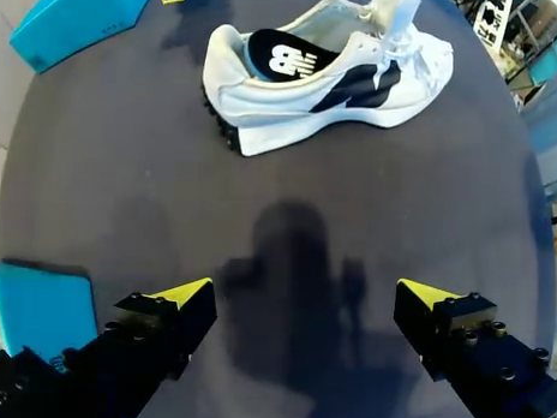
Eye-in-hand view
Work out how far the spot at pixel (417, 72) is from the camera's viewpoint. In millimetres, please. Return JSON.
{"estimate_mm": 201}
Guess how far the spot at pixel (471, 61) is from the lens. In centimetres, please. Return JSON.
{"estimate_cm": 27.1}
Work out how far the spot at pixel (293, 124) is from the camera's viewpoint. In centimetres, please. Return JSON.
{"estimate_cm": 22.7}
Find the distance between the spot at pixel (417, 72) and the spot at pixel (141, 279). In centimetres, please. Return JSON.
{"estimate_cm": 35.6}
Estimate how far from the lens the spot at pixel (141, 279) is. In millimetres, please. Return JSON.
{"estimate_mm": 234}
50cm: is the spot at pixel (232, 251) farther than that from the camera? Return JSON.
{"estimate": false}
